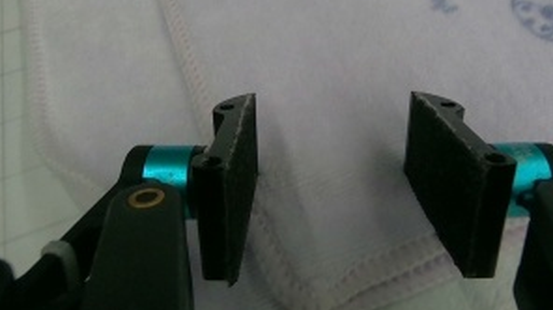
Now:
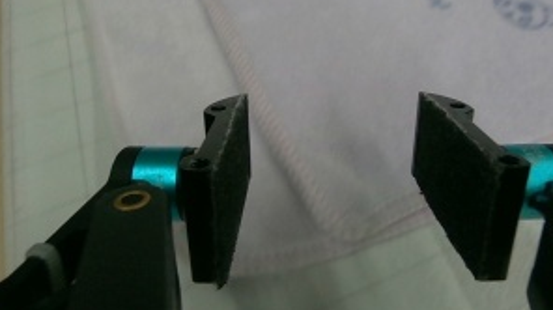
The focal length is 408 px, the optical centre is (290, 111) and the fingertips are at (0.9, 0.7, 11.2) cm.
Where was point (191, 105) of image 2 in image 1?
[135, 128]
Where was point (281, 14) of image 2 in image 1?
[249, 15]
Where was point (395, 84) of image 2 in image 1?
[381, 110]
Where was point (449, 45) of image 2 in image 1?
[452, 61]
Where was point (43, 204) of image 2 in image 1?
out of view
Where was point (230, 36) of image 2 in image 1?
[186, 43]
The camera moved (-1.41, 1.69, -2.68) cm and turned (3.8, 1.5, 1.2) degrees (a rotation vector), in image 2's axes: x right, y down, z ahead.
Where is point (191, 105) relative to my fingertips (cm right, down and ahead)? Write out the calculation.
Match in image 1: (135, 128)
Lens distortion: small
With the camera's turn undone = (135, 128) rotated by (-3.8, -1.5, -1.2) degrees = (122, 159)
Parallax in x = 122 - 191 = -69 px
Pixels from centre = 122 - 290 = -168 px
Depth = (focal length · move right - pixels from centre · move ahead) / parallax = (408 · (-1.41) - (-168) · (-2.68)) / (-69) = (-575.28 - 450.24) / (-69) = -1025.52 / (-69) = 14.9 cm
Right of the camera = (x - centre x) · depth / focal length = (191 - 290) · 14.9 / 408 = -3.6 cm
Down from the camera = (y - centre y) · depth / focal length = (105 - 111) · 14.9 / 408 = -0.2 cm
Offset = (right, down, depth) - fingertips = (-3.6, -0.2, 14.9) - (0.9, 0.7, 11.2) = (-4.5, -0.9, 3.7) cm
Between the fingers? no
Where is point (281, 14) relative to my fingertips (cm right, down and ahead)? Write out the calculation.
Match in image 1: (249, 15)
Lens distortion: small
With the camera's turn undone = (249, 15) rotated by (-3.8, -1.5, -1.2) degrees = (237, 44)
Parallax in x = 237 - 281 = -44 px
Pixels from centre = 237 - 290 = -53 px
Depth = (focal length · move right - pixels from centre · move ahead) / parallax = (408 · (-1.41) - (-53) · (-2.68)) / (-44) = (-575.28 - 142.04) / (-44) = -717.32 / (-44) = 16.3 cm
Right of the camera = (x - centre x) · depth / focal length = (281 - 290) · 16.3 / 408 = -0.4 cm
Down from the camera = (y - centre y) · depth / focal length = (14 - 111) · 16.3 / 408 = -3.9 cm
Offset = (right, down, depth) - fingertips = (-0.4, -3.9, 16.3) - (0.9, 0.7, 11.2) = (-1.3, -4.6, 5.1) cm
Between the fingers? no
